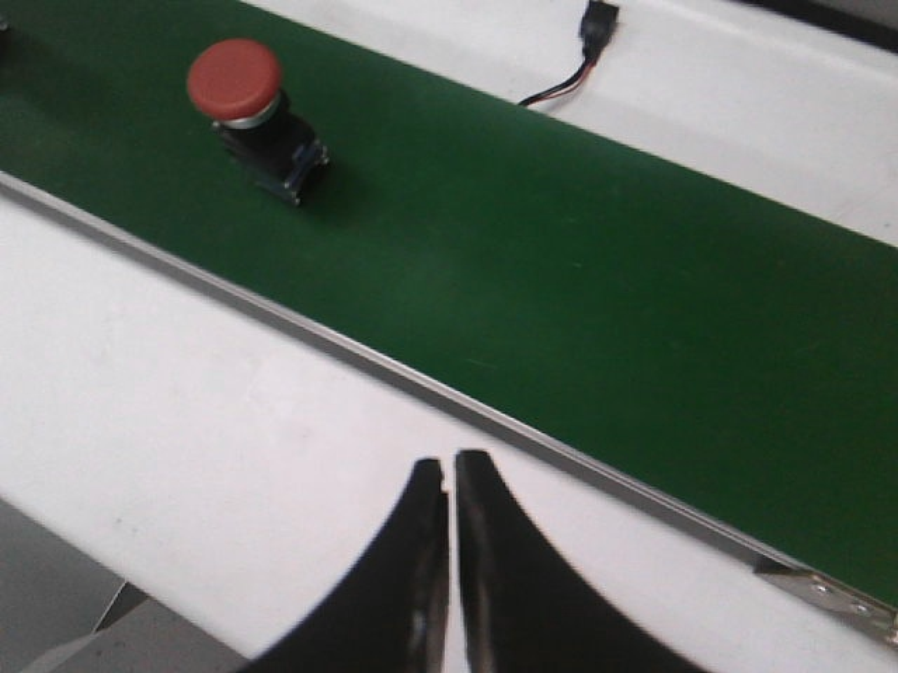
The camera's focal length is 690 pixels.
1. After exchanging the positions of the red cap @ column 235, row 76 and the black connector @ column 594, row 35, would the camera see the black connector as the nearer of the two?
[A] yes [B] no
A
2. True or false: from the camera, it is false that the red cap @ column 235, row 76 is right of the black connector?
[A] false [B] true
B
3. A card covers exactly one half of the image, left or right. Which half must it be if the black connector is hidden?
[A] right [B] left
A
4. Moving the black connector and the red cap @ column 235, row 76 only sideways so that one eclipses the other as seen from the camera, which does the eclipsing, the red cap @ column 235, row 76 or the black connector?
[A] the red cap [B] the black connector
A
